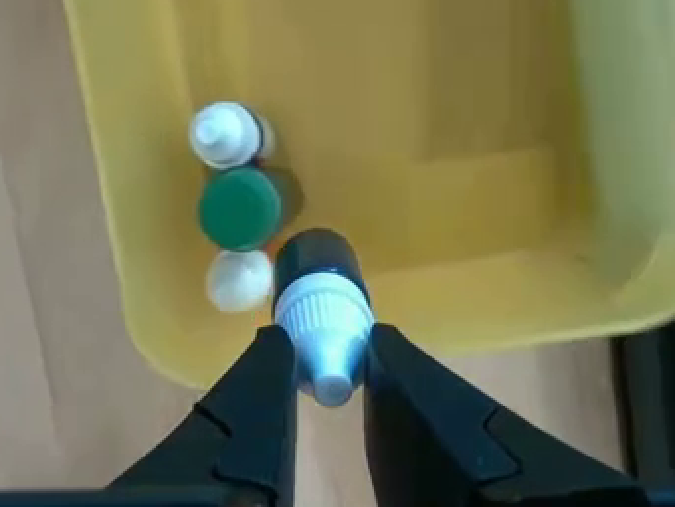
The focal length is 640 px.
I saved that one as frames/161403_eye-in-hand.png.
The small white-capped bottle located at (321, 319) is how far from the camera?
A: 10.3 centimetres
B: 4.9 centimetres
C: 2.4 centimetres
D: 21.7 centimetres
A
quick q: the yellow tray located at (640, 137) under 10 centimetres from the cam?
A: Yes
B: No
B
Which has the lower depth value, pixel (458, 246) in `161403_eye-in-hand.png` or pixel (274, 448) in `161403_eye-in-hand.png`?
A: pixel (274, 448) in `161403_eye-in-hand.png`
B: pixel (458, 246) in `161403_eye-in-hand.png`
A
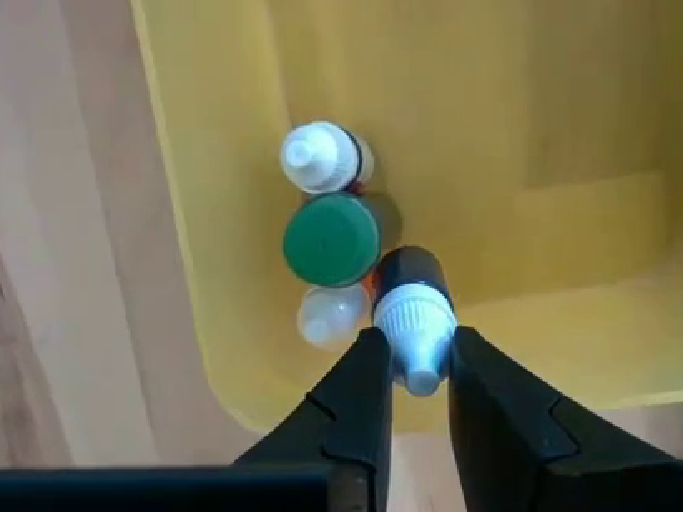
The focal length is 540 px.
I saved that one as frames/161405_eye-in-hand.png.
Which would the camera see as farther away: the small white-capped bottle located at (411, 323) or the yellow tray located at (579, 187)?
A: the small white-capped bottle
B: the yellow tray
B
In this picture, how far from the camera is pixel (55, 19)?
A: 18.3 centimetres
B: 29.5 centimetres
A
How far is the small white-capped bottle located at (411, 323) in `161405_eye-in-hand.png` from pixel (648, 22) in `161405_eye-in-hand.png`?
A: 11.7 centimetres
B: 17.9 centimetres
A
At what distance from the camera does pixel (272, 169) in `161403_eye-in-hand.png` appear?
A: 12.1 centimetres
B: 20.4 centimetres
B
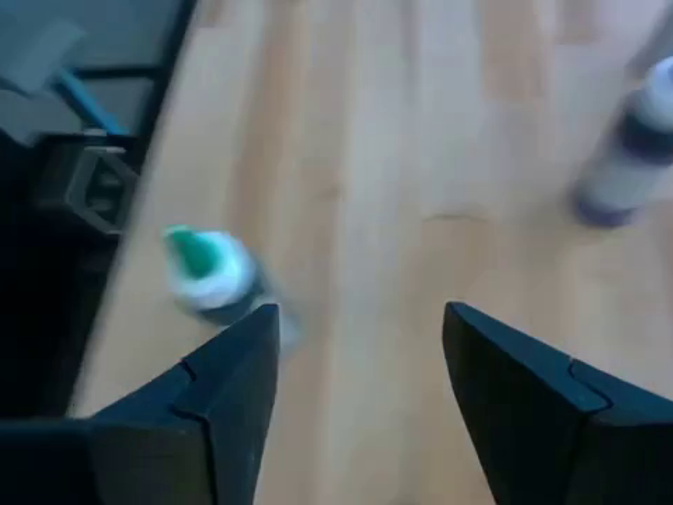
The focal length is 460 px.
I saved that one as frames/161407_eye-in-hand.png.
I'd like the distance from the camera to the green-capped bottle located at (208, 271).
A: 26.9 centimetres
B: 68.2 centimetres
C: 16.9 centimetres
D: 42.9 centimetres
C
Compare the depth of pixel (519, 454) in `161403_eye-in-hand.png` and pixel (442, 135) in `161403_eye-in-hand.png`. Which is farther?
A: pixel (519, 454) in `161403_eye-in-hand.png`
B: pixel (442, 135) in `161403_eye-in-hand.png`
B
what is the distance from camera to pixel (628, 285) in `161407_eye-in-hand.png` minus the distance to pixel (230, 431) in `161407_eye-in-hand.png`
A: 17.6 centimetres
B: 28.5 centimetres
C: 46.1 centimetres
A
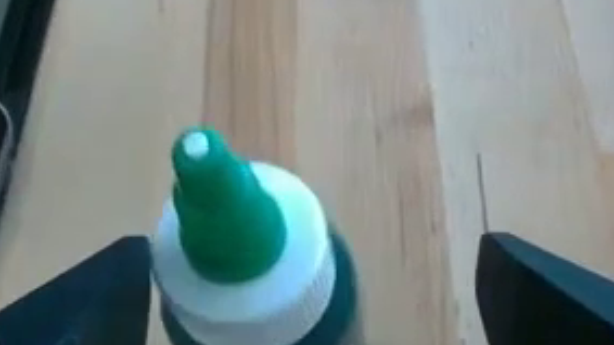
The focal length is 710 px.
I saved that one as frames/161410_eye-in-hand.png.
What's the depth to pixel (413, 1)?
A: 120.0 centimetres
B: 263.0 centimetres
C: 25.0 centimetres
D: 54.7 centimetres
C
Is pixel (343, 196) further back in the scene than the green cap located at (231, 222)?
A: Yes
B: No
A
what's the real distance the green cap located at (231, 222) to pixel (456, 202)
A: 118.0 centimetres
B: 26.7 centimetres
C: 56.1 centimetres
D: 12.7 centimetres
D
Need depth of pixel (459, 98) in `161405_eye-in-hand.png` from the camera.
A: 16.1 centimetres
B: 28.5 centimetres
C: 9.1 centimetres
A
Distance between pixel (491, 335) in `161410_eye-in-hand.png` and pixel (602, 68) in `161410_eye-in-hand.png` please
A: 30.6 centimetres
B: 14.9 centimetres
B
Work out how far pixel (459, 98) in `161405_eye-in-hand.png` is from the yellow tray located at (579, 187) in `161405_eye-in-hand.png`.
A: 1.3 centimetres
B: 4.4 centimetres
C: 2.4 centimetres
B
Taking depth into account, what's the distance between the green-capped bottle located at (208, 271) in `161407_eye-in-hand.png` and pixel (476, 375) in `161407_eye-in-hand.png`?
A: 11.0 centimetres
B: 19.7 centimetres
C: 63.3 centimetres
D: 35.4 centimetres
A
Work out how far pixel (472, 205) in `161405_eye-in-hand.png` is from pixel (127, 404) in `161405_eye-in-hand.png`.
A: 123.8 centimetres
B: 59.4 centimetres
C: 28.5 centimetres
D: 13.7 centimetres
D
